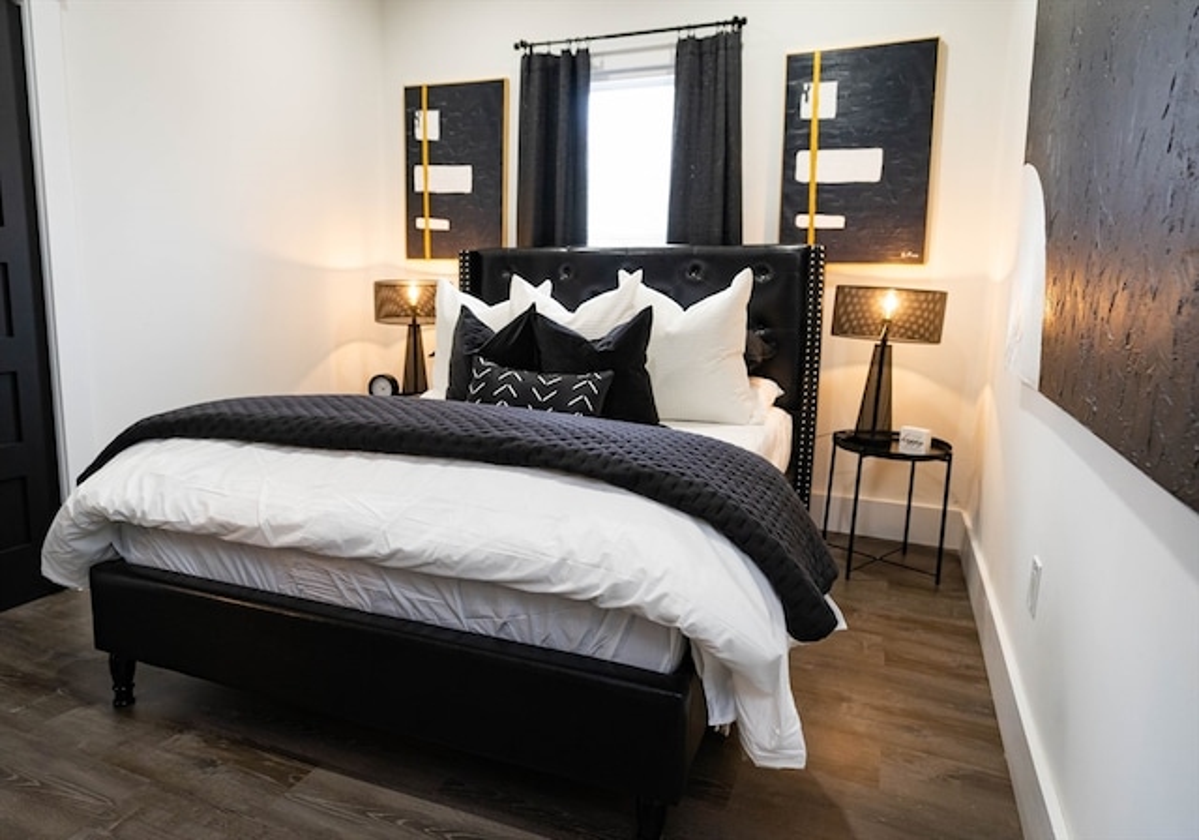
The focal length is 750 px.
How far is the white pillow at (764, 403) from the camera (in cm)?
314.6
